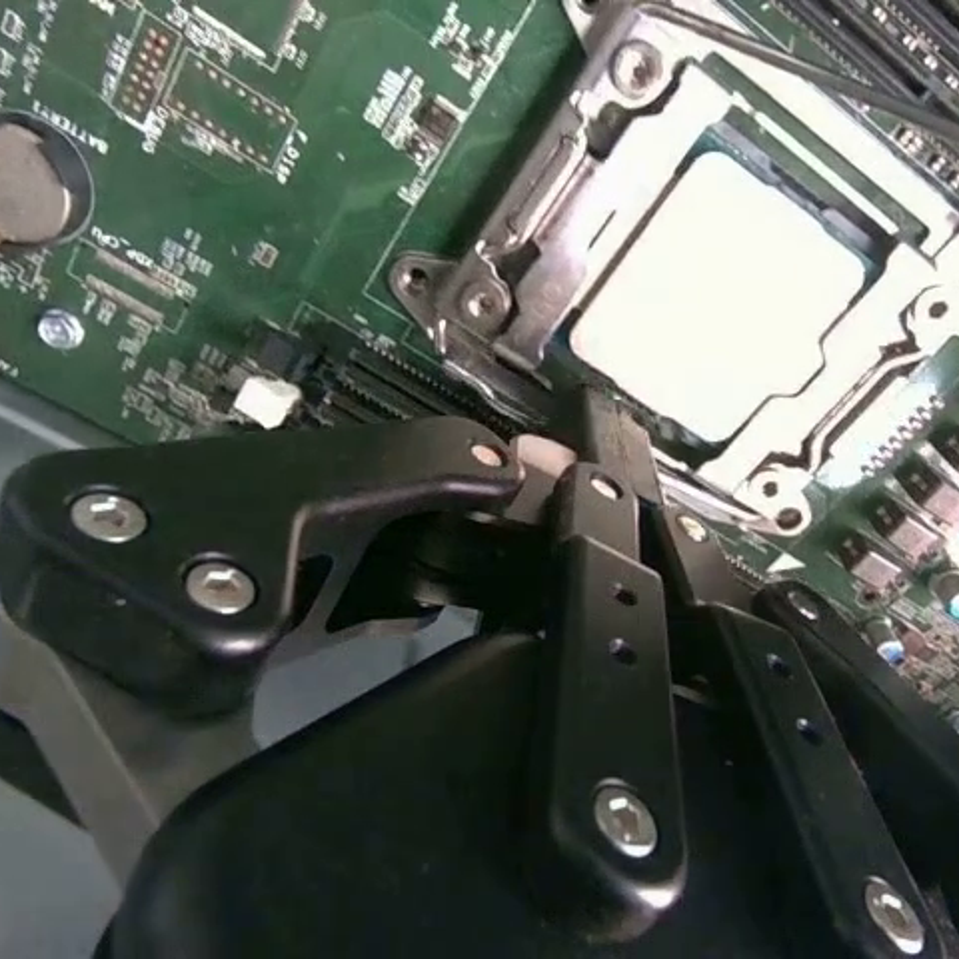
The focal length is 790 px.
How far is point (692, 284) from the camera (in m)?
0.142
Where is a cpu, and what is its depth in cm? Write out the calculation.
Position in the image: (734, 290)
Opposite edges: (651, 406), (797, 206)
Apparent size = √((797 − 651)² + (406 − 206)²) = 248 px
Actual size ≈ 4.4 cm
Distance = focal length × actual size / apparent size = 790 × 4.4 / 248 = 14.0 cm
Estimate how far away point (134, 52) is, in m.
0.130
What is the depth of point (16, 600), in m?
0.068
